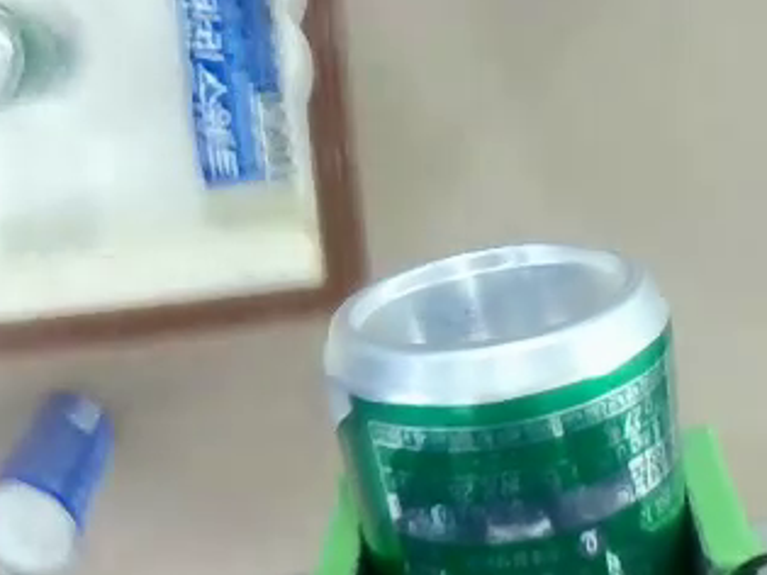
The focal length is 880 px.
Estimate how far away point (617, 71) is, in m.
0.529
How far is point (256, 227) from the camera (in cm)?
46.9
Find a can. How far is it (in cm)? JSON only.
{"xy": [500, 376], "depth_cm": 10.5}
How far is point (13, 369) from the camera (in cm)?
45.4
